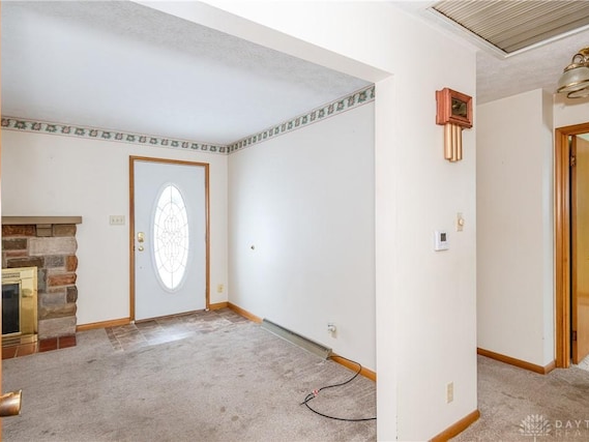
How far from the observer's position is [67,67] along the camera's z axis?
2.37 meters

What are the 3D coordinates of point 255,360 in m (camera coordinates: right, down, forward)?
(-0.35, 1.24, 3.07)

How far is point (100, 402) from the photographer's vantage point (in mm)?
2436

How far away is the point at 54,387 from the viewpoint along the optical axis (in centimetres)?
265

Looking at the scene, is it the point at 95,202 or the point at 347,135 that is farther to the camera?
the point at 95,202

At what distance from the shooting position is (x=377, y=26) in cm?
159

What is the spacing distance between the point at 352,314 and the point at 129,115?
2848 millimetres

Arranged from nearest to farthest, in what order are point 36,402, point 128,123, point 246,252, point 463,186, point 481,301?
point 463,186 → point 36,402 → point 481,301 → point 128,123 → point 246,252

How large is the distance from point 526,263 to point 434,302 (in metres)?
1.52

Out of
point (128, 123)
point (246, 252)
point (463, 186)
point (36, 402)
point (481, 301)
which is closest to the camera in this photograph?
point (463, 186)

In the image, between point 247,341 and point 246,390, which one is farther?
point 247,341

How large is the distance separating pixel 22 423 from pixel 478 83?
12.8 ft

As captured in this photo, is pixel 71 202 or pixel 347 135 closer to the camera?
pixel 347 135

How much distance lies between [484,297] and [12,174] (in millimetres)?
4790

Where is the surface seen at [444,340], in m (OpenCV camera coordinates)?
(0.84, 0.67, 1.92)

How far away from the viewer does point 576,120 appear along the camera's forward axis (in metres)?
2.76

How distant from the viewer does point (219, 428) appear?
83.5 inches

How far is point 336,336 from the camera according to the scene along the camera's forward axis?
3077 millimetres

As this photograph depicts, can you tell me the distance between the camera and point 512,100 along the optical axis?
9.44ft

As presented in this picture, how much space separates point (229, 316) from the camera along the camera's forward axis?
450 cm

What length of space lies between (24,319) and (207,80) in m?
3.08

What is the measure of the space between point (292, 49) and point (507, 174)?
7.90ft

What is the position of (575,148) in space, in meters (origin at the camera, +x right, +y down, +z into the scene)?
(2.38, -0.61, 2.87)
